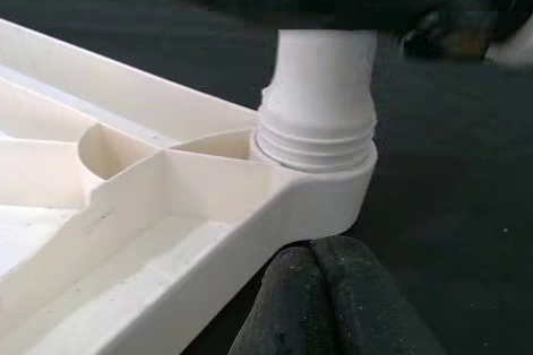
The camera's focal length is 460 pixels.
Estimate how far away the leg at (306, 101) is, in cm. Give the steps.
Real span ≈ 4.6 cm
Edge pixels: (261, 101), (372, 101)
Span in pixels = 372 − 261 = 111 px
Depth = focal length × real span ÷ span in pixels = 460 × 4.6 ÷ 111 = 19.1 cm
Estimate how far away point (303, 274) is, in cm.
7.8
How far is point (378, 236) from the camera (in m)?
0.230
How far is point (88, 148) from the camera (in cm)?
21.1
